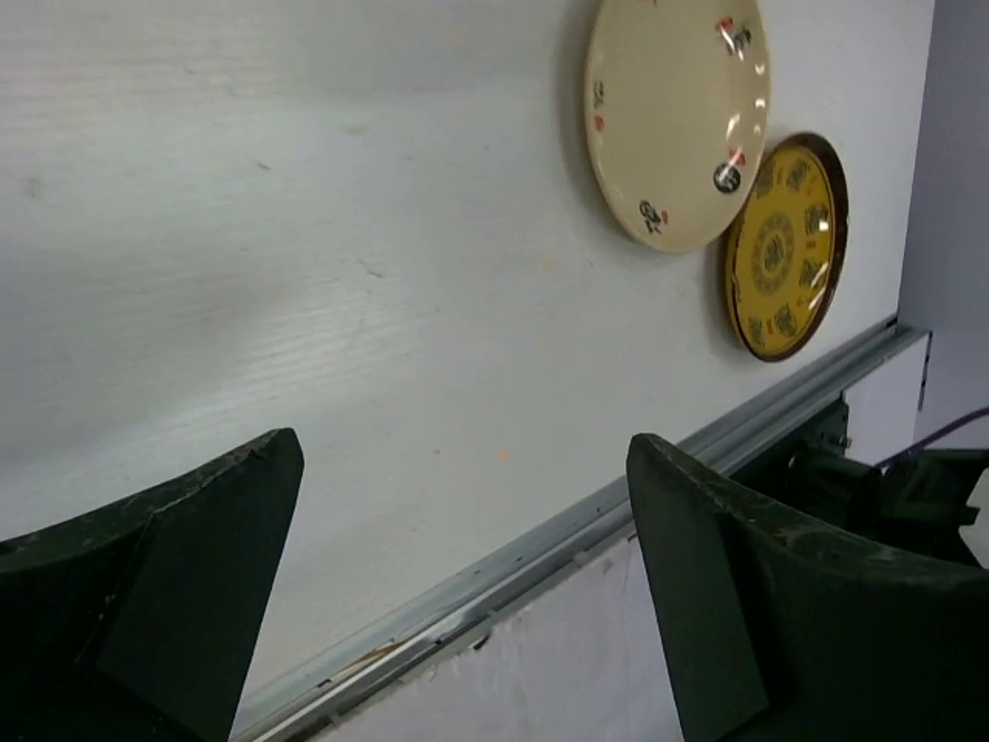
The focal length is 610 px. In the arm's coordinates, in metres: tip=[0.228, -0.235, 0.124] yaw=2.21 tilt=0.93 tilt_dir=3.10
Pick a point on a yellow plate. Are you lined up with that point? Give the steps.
Yellow plate: at (788, 238)
Going straight down, the gripper lands at: (291, 374)
Gap right in the image ≈ 0.358 m
Gap up in the image ≈ 0.053 m
Image right, in the arm's axes = (cos(yaw), sin(yaw)) = (cos(2.21), sin(2.21)) = (-0.597, 0.803)
Image up, in the arm's axes = (-sin(yaw), cos(yaw)) = (-0.803, -0.597)
Move = gap right * image right + gap up * image up = 0.358 * (-0.597, 0.803) + 0.053 * (-0.803, -0.597) = (-0.256, 0.256) m
Target = tip + move = (0.228, -0.235) + (-0.256, 0.256) = (-0.028, 0.021) m
Distance to move = sqrt((-0.256)^2 + 0.256^2) = 0.362 m
Lined up (within 0.02 m)? 0.362 >= 0.02, so no
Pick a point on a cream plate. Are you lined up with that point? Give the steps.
Cream plate: at (677, 68)
Going straight down, the gripper lands at: (291, 374)
Gap right in the image ≈ 0.211 m
Gap up in the image ≈ 0.138 m
Image right, in the arm's axes = (cos(yaw), sin(yaw)) = (cos(2.21), sin(2.21)) = (-0.597, 0.803)
Image up, in the arm's axes = (-sin(yaw), cos(yaw)) = (-0.803, -0.597)
Move = gap right * image right + gap up * image up = 0.211 * (-0.597, 0.803) + 0.138 * (-0.803, -0.597) = (-0.237, 0.087) m
Target = tip + move = (0.228, -0.235) + (-0.237, 0.087) = (-0.009, -0.148) m
Distance to move = sqrt((-0.237)^2 + 0.087^2) = 0.252 m
Lined up (within 0.02 m)? 0.252 >= 0.02, so no
